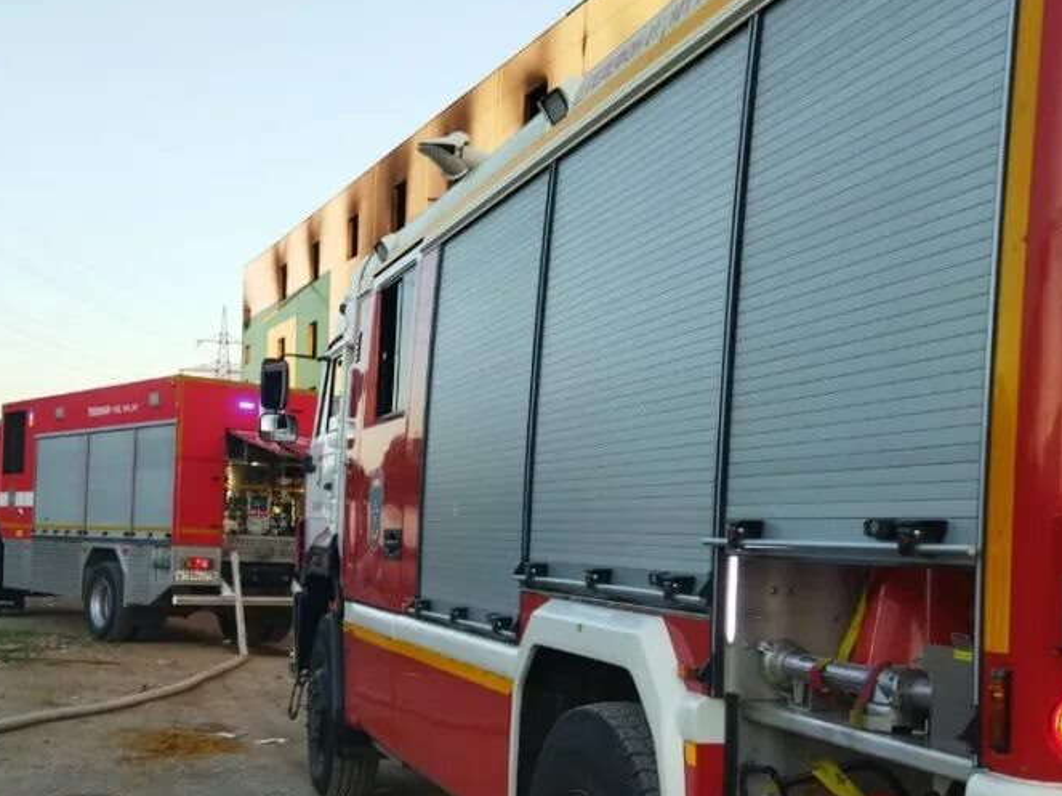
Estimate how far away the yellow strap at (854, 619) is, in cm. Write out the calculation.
Opposite edges: (867, 584), (840, 660)
Actual size: about 18.7 cm
Apparent size = sqrt((867 - 840)^2 + (660 - 584)^2) = 81 px
Focal length: about 1290 px
Depth = focal length * actual size / apparent size = 1290 * 18.7 / 81 = 297.8 cm
